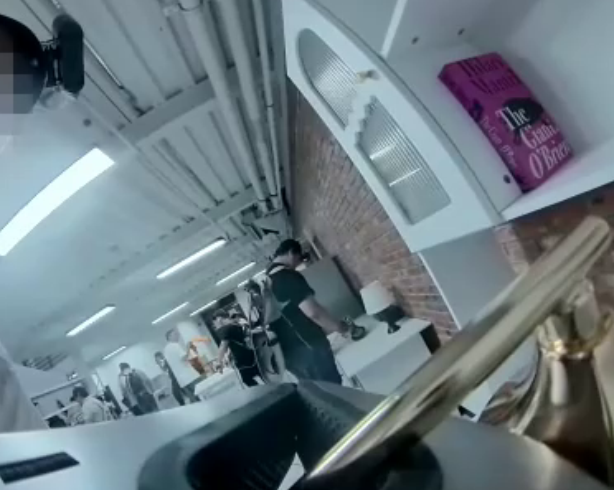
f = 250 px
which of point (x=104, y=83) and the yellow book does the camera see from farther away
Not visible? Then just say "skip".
skip
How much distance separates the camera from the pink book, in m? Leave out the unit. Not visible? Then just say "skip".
0.330
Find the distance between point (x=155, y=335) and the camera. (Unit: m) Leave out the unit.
3.317
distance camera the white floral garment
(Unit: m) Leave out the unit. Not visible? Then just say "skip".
skip
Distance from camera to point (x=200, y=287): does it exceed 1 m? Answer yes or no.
Yes
